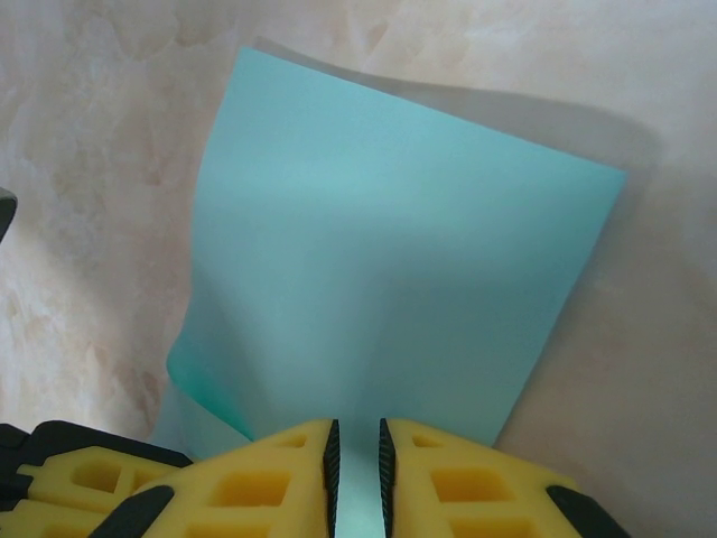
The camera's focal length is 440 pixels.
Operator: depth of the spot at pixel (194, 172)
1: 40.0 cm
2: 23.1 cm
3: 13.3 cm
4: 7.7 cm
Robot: 3: 13.3 cm
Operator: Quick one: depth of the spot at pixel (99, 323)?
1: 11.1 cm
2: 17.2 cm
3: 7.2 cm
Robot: 2: 17.2 cm
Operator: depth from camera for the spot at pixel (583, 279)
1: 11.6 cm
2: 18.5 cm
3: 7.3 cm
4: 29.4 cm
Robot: 3: 7.3 cm
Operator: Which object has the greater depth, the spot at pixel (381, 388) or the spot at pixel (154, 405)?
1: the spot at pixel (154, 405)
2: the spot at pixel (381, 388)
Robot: 1: the spot at pixel (154, 405)
